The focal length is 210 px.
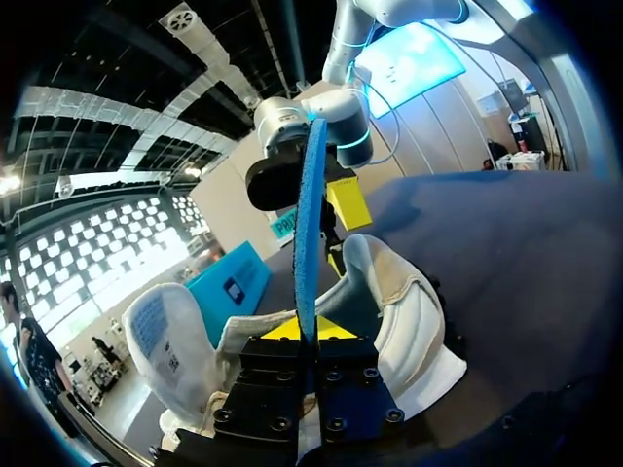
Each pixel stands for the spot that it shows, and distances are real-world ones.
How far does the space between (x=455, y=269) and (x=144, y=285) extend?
7474 mm

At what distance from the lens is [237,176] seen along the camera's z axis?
229.8 cm

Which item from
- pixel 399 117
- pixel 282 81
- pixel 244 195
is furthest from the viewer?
pixel 282 81

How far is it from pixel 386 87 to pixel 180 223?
756.5 cm

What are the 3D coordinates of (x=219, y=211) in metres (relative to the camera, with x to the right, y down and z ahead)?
(-1.159, -0.345, 2.453)

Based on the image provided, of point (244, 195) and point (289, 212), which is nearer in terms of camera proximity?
point (289, 212)

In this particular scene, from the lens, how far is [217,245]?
388.1 centimetres

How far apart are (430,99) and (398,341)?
261.0cm

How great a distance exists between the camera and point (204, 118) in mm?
5095

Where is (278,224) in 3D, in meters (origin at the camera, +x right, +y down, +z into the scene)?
(-0.263, -0.120, 1.734)

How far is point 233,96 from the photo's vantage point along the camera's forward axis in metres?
4.966

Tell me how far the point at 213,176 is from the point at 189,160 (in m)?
5.540

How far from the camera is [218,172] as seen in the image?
2.308 m

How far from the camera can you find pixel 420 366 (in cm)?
8.4

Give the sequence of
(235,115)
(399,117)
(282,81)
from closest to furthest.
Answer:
(399,117)
(282,81)
(235,115)

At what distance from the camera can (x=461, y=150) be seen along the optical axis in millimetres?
1785

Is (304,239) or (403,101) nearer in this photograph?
(304,239)

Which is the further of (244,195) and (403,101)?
(244,195)

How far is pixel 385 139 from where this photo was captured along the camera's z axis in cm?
181.1

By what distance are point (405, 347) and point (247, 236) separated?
257.4cm

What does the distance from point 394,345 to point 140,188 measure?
28.440 feet

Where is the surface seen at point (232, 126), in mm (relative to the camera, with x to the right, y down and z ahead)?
(-2753, -3954, 6166)

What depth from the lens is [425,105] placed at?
1.675 meters
